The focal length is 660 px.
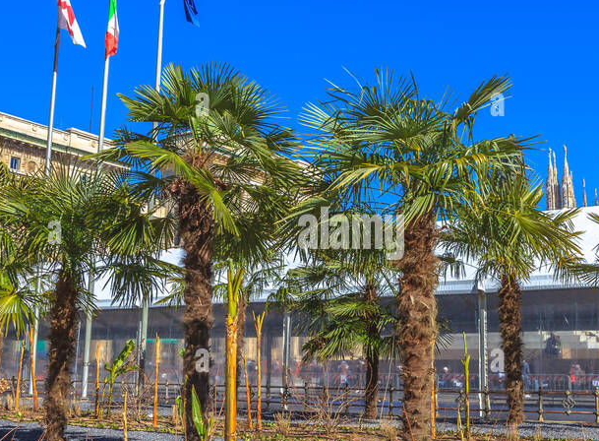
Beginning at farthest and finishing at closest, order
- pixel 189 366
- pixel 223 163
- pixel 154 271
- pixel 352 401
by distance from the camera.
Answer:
pixel 352 401, pixel 154 271, pixel 223 163, pixel 189 366

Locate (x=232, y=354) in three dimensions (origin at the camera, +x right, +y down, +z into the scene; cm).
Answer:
(-50, 103, 505)

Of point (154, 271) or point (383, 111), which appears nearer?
point (383, 111)

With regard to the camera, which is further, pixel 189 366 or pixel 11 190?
pixel 11 190

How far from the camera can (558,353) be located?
16.4m

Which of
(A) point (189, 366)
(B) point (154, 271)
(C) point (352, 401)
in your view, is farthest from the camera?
(C) point (352, 401)

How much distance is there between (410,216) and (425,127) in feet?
4.54

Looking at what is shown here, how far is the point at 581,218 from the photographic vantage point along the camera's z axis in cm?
1889

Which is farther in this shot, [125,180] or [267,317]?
[267,317]

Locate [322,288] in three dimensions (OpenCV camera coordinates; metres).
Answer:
(0.57, 1.68, 15.98)

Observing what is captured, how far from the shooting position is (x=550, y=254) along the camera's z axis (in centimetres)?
1008

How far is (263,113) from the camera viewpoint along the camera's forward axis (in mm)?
10202

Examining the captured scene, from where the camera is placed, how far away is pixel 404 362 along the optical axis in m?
8.84

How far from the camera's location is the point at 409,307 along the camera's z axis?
8.84 m

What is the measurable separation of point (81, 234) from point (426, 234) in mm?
6678

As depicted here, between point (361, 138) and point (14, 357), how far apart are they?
22.5m

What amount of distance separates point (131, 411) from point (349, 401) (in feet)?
23.2

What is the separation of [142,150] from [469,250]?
6032 mm

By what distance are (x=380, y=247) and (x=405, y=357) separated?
1.94 metres

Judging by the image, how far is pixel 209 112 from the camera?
10.0 meters

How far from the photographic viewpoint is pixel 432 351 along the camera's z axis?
29.2ft

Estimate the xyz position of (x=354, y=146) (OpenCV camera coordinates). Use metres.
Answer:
(0.77, -0.99, 9.09)

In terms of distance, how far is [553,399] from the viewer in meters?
16.7
